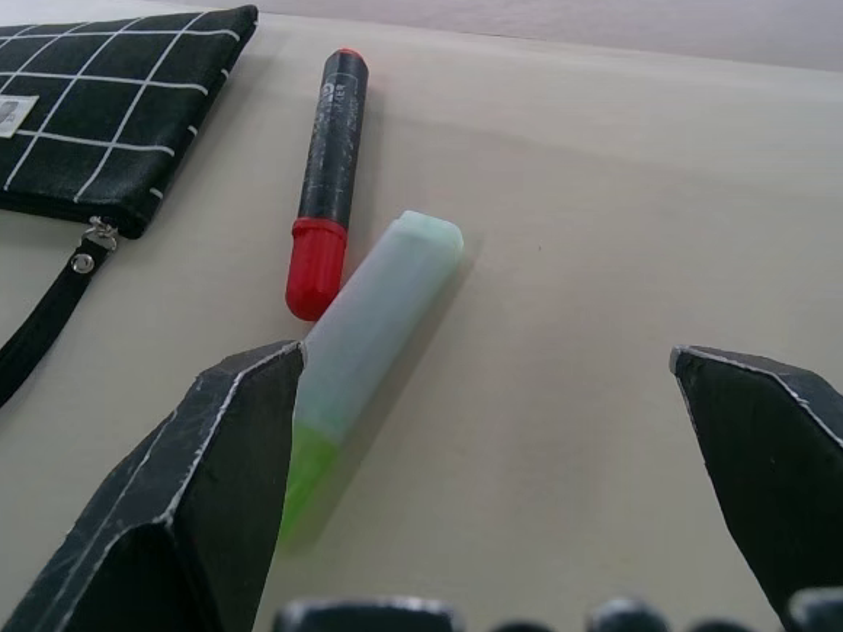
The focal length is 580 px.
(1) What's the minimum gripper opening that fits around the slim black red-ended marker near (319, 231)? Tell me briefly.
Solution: Around 17 millimetres, I'd say.
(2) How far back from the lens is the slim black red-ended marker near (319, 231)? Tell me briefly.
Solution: The camera is 198 millimetres from the slim black red-ended marker near (319, 231).
